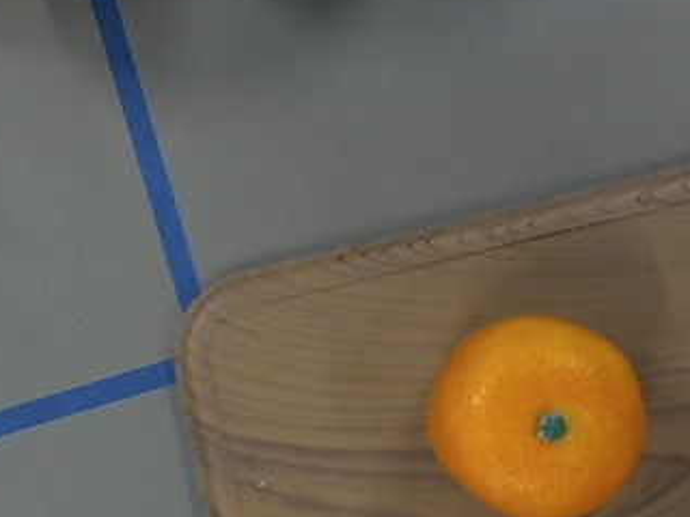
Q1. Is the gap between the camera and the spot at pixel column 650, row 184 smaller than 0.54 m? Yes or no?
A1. yes

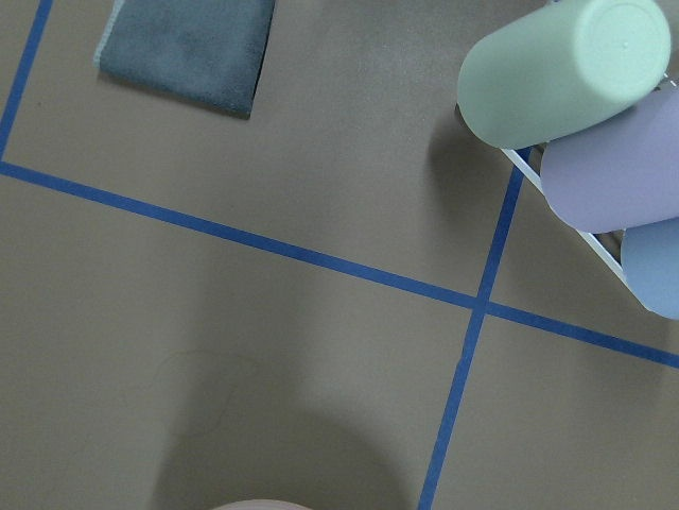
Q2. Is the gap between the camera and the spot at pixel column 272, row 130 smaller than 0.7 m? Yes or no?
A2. yes

